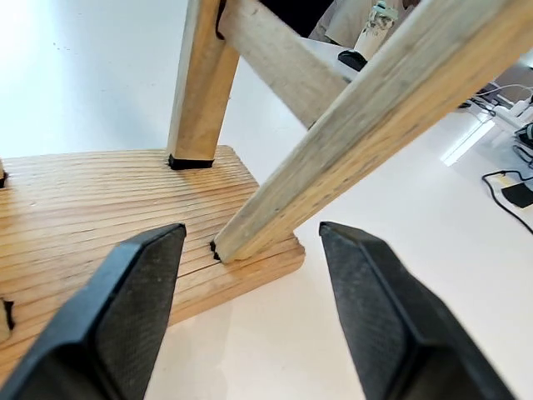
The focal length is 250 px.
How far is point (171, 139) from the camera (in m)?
0.19
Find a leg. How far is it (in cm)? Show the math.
Location: (208, 62)
Edges: (177, 81), (230, 89)
Span in the image = sqrt((230 - 177)^2 + (89 - 81)^2) = 54 px
Physical span ≈ 3.3 cm
Depth = focal length * physical span / span in the image = 250 * 3.3 / 54 = 15.3 cm
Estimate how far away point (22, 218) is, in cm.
12.7
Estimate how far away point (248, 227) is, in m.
0.12
